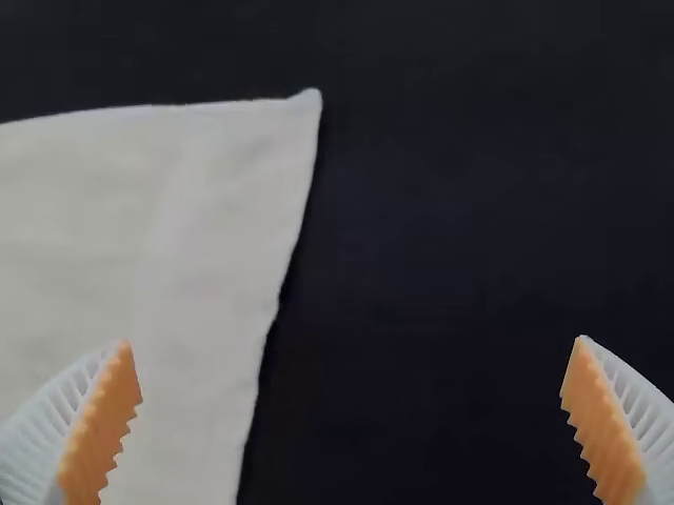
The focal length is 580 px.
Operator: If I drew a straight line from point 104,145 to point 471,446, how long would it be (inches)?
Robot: 11.3
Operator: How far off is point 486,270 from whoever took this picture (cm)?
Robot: 25.9
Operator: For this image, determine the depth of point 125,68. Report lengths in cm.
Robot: 38.4
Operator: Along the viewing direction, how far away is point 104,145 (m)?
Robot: 0.346
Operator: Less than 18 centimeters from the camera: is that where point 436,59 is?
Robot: no
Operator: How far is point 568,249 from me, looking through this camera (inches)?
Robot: 10.0
